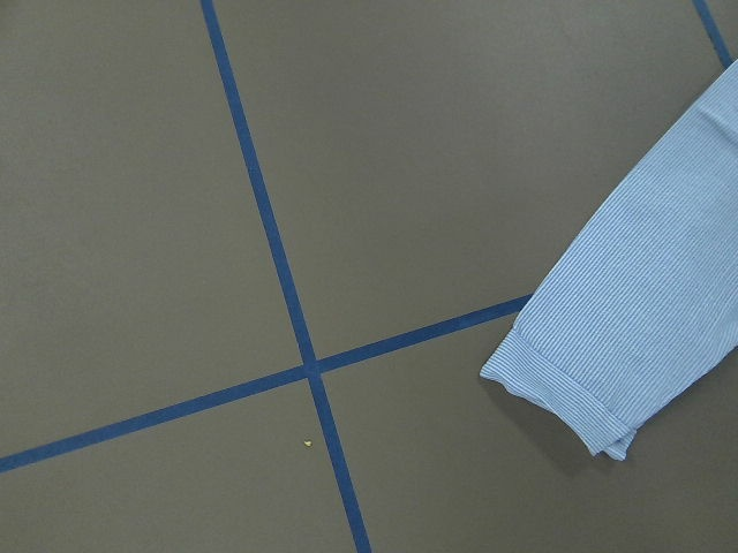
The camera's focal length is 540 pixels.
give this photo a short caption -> striped fabric on a tiled floor
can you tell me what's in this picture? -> a light blue, finely striped piece of clothing that looks like a sleeve comes in from the right, lying on a grey-brown surface marked with dark blue lines, with a tiny yellowish speck near where the lines cross.
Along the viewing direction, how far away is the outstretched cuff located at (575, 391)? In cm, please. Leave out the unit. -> 38.1
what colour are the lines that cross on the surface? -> dark blue
